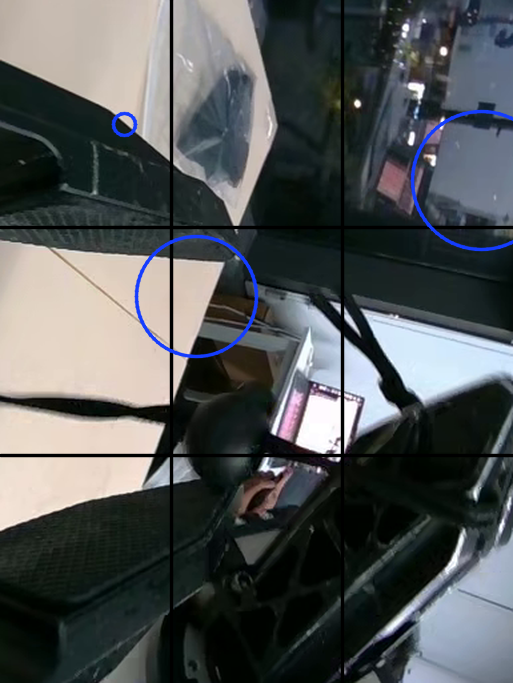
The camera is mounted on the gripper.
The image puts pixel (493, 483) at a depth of 83 millimetres.
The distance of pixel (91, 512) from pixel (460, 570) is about 61 millimetres.
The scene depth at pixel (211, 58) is 571 millimetres.
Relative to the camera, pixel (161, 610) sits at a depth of 71 millimetres.
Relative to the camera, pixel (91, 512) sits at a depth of 86 millimetres.
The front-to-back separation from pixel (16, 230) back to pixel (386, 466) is 22 millimetres.
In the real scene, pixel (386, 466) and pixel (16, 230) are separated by 68 millimetres, point to point.
